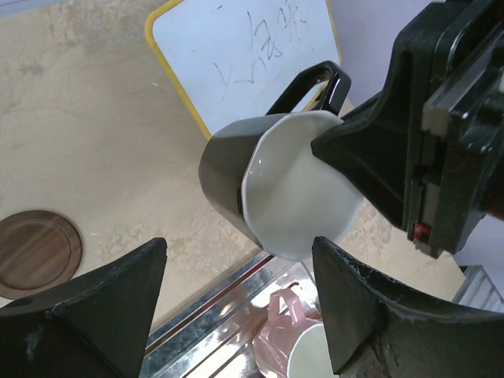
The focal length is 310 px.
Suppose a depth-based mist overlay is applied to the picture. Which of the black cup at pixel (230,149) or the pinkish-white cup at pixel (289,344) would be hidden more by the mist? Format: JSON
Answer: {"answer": "the pinkish-white cup"}
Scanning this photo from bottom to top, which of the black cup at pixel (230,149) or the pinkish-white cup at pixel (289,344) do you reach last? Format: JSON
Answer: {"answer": "the black cup"}
